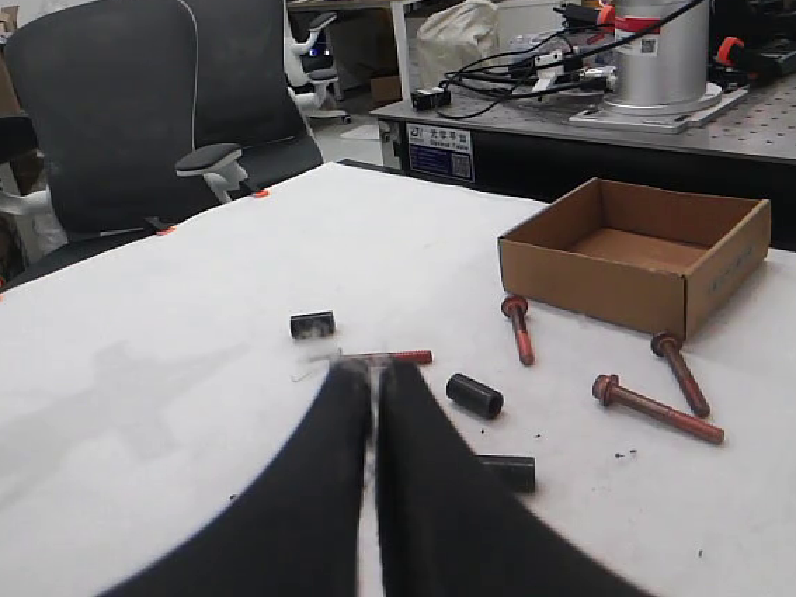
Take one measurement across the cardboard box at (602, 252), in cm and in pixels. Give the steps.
Physical size: about 18.7 cm
Edges: (500, 239), (749, 272)
Apparent size = sqrt((749 - 500)^2 + (272 - 239)^2) = 251 px
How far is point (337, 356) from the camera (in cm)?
52.7
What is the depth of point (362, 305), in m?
0.593
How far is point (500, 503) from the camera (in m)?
0.076
